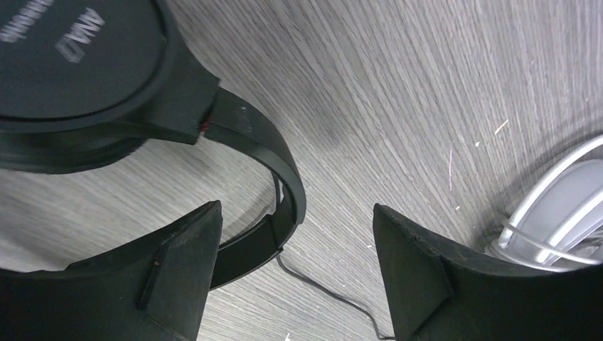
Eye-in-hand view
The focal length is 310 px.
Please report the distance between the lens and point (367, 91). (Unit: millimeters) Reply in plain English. In this image, the depth of point (367, 91) is roughly 156 millimeters.
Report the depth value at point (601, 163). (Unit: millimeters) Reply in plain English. The camera is separated from point (601, 163) by 228 millimeters.
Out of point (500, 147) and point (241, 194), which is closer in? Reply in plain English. Between point (241, 194) and point (500, 147), the nearer to the camera turns out to be point (241, 194).
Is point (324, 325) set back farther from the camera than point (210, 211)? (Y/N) Y
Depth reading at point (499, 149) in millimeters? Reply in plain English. The picture puts point (499, 149) at a depth of 205 millimeters.
